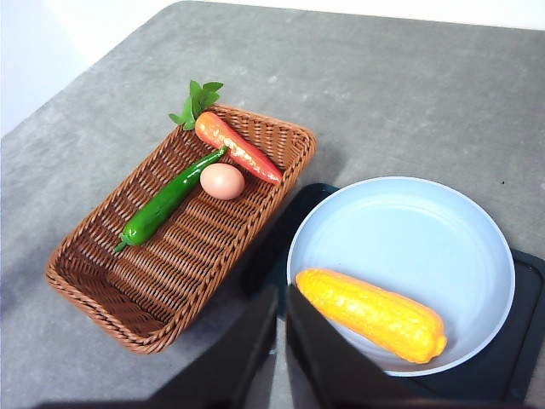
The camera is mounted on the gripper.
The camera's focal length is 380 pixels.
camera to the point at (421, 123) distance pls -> 50.2 centimetres.
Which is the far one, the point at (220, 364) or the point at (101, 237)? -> The point at (101, 237).
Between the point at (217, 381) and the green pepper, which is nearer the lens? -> The point at (217, 381).
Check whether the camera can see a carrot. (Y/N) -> Y.
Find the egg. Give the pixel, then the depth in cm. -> (222, 181), 45.8 centimetres
